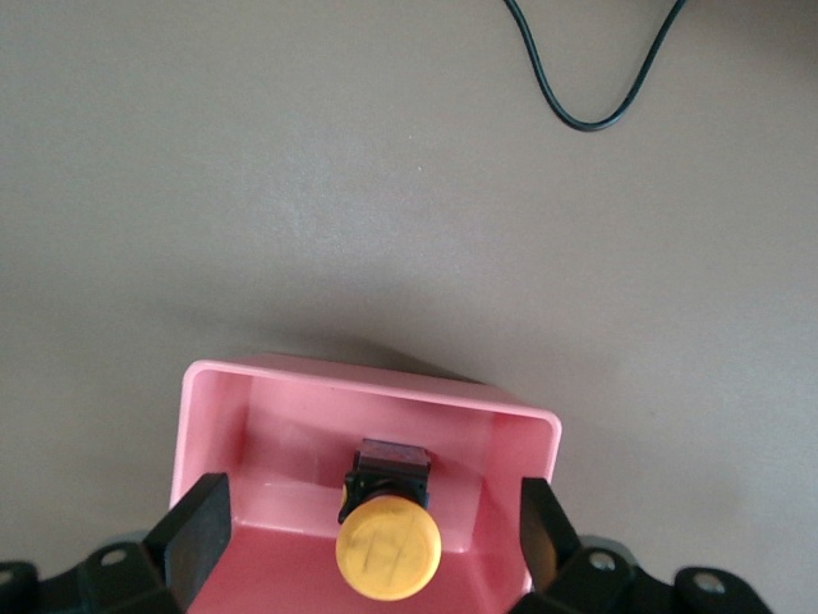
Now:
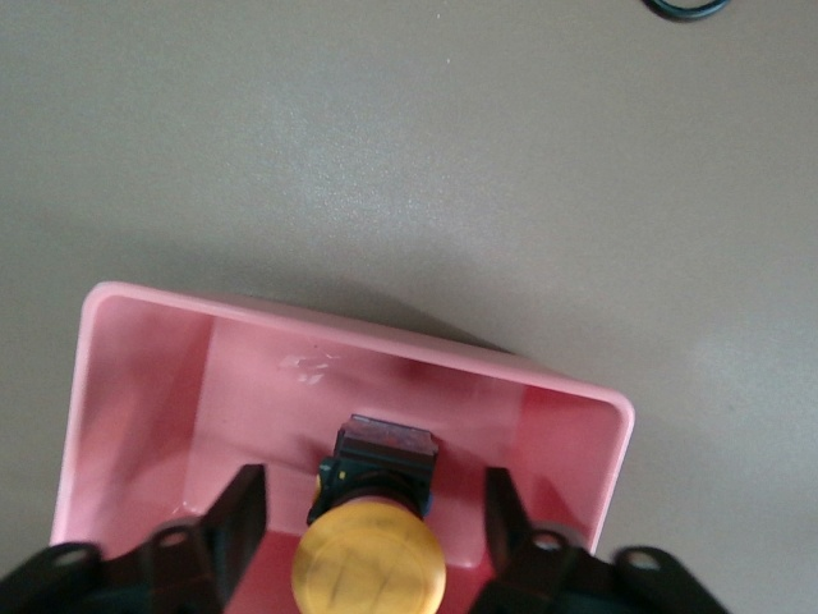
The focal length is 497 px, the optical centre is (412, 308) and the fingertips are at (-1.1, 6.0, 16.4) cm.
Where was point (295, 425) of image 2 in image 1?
[321, 450]
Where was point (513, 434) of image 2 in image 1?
[485, 445]
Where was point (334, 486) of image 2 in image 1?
[356, 492]
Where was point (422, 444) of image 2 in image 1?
[418, 457]
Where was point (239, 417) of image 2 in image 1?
[276, 447]
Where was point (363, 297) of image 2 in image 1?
[365, 346]
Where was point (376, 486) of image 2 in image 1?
[388, 489]
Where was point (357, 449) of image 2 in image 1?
[371, 464]
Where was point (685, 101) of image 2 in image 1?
[597, 187]
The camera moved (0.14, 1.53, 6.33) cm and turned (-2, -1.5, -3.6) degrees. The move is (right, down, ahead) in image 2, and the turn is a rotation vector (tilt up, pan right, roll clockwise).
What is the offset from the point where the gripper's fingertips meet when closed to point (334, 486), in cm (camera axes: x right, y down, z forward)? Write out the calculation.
Same point in image 1: (356, 492)
Lens distortion: small
Without the rotation = (356, 492) rotated by (2, 1.5, 3.6) degrees = (359, 469)
Shift in x = 359 − 334 = 25 px
Pixels from centre = 359 − 412 = -53 px
Depth = (focal length × move right − pixels from centre × move ahead) ÷ shift = (497 × 0.14 − (-53) × 6.33) ÷ 25 = (69.58 − (-335.49)) ÷ 25 = 405.07 ÷ 25 = 16.2 cm
Right of the camera = (x − centre x) × depth ÷ focal length = (334 − 412) × 16.2 ÷ 497 = -2.5 cm
Down from the camera = (y − centre y) × depth ÷ focal length = (486 − 308) × 16.2 ÷ 497 = 5.8 cm
From the fingertips = (right, down, depth) − fingertips = (-2.5, 5.8, 16.2) − (-1.1, 6.0, 16.4) = (-1.4, -0.2, -0.2) cm
If I closed now, would that point be between the fingertips? yes
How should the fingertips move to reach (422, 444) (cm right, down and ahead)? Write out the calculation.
Same point in image 1: (418, 457)
Lens distortion: small
Without the rotation = (418, 457) rotated by (2, 1.5, 3.6) degrees = (422, 439)
Shift in y = 439 − 444 = -5 px, too small to triangulate
Depth by eye ≈ 17.7 cm
Right of the camera = (x − centre x) × depth ÷ focal length = (422 − 412) × 17.7 ÷ 497 = 0.4 cm
Down from the camera = (y − centre y) × depth ÷ focal length = (444 − 308) × 17.7 ÷ 497 = 4.8 cm
From the fingertips = (right, down, depth) − fingertips = (0.4, 4.8, 17.7) − (-1.1, 6.0, 16.4) = (1.5, -1.2, 1.3) cm
If I closed now, would that point be between the fingertips? maybe
